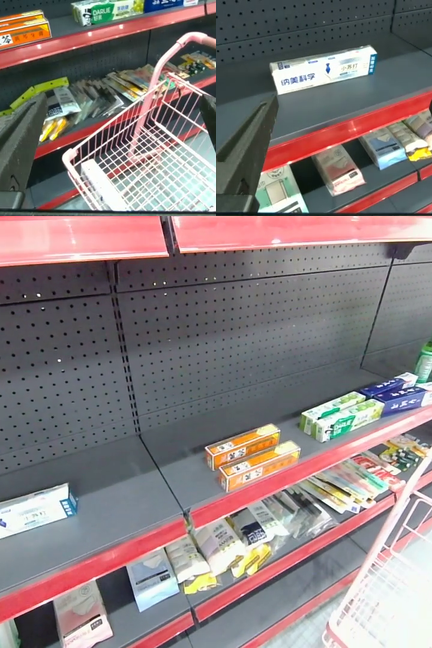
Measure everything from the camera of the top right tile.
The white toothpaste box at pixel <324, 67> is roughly 63 mm across.
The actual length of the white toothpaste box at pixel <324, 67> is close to 222 mm.
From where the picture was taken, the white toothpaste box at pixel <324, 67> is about 408 mm away.
